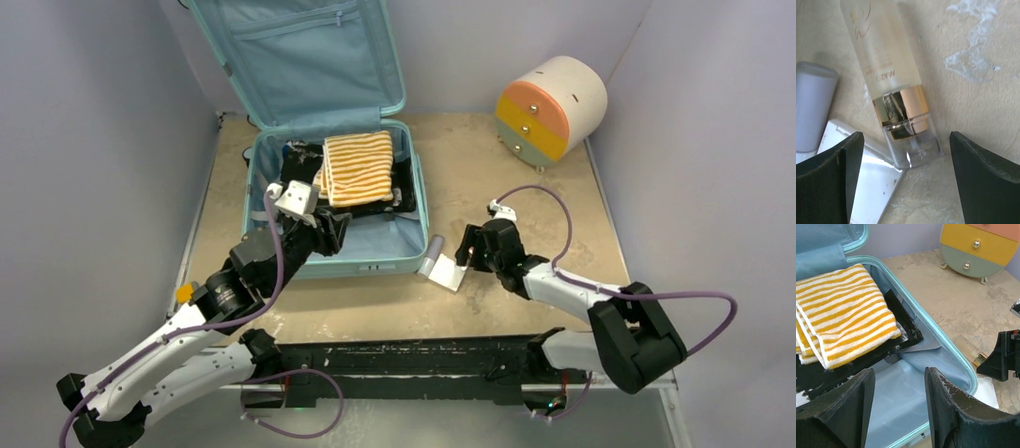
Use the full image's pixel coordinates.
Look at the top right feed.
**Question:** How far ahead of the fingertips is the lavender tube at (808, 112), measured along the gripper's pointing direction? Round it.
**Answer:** 2 cm

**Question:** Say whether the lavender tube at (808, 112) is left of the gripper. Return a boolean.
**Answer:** true

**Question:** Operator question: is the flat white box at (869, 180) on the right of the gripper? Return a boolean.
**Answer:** false

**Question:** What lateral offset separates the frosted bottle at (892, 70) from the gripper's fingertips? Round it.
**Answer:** left by 1 cm

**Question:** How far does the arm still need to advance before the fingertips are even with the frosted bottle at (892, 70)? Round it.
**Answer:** 2 cm

